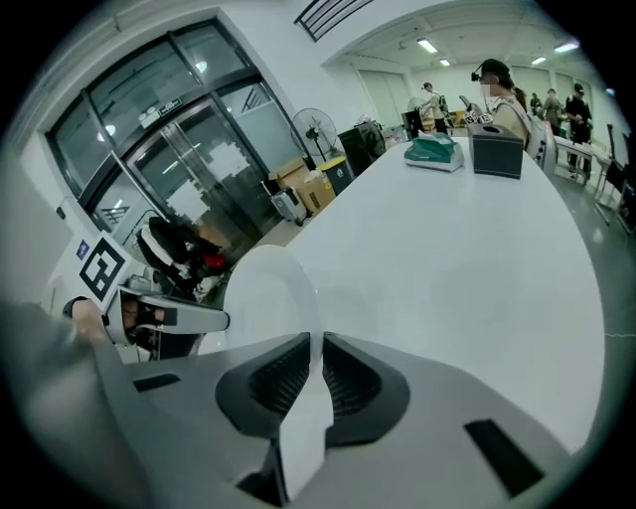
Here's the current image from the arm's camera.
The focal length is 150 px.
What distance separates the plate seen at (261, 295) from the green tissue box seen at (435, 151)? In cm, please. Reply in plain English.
Roughly 51.5 cm in a straight line.
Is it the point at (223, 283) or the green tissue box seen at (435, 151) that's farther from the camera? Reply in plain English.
I think the point at (223, 283).
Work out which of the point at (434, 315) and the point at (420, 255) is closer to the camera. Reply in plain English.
Closer: the point at (434, 315)
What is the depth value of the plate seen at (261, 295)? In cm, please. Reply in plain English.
Its depth is about 14.9 cm.
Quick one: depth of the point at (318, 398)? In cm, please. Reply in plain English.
Somewhere near 13.4 cm.
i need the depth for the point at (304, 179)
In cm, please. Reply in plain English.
The depth is 207.8 cm.
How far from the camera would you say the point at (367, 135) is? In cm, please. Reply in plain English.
About 203.5 cm.
